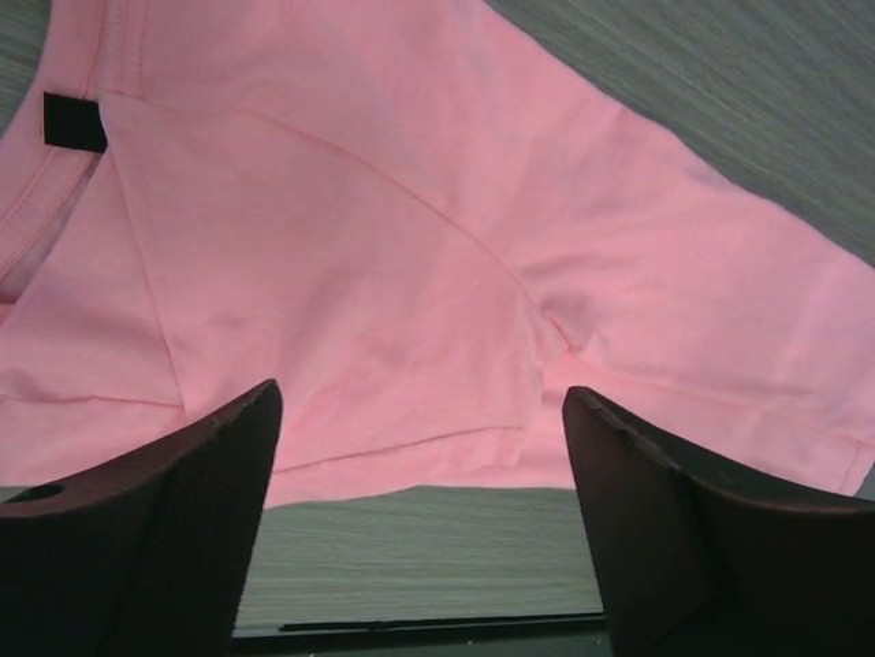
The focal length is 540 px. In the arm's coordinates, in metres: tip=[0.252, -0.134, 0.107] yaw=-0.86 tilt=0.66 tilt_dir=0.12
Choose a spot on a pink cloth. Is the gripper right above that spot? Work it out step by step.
Pink cloth: at (372, 205)
Spot straight below the gripper: (343, 308)
Error right in the image: about 0.015 m
Error up in the image: about 0.042 m
Image right, in the arm's axes = (cos(yaw), sin(yaw)) = (cos(-0.86), sin(-0.86)) = (0.652, -0.758)
Image up, in the arm's axes = (-sin(yaw), cos(yaw)) = (0.758, 0.652)
Move = error right * image right + error up * image up = 0.015 * (0.652, -0.758) + 0.042 * (0.758, 0.652) = (0.042, 0.016) m
Target = tip + move = (0.252, -0.134) + (0.042, 0.016) = (0.294, -0.118) m
Distance to move = sqrt(0.042^2 + 0.016^2) = 0.045 m
Lined up (within 0.02 m)? 0.045 >= 0.02, so no
